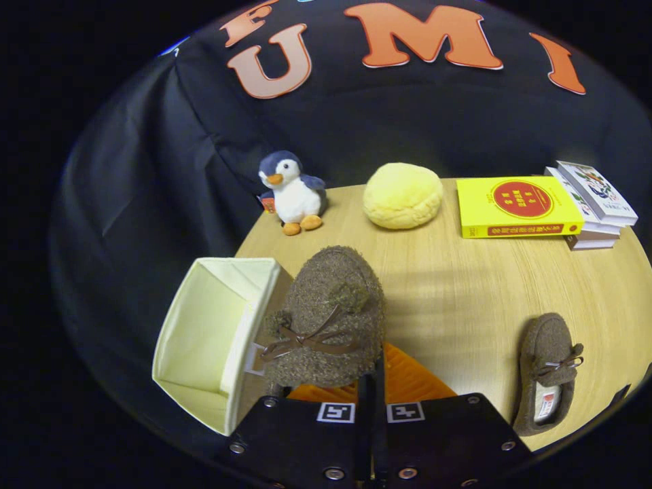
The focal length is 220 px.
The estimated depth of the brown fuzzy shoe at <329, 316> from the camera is 4.6 inches.
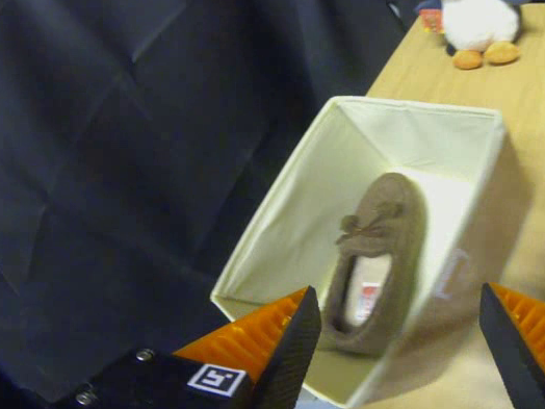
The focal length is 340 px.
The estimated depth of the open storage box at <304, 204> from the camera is 14.3 inches.
